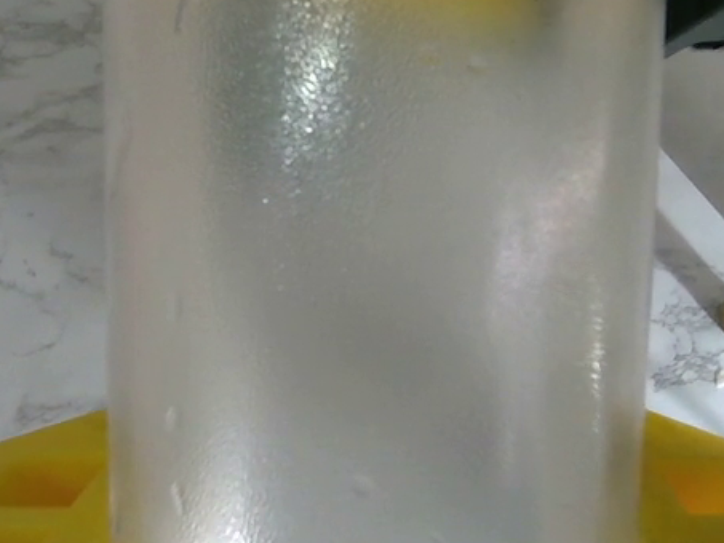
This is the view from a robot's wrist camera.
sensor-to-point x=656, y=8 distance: 6.2 cm
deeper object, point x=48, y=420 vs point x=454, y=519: point x=48, y=420
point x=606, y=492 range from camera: 5.8 cm
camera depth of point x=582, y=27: 5.4 cm
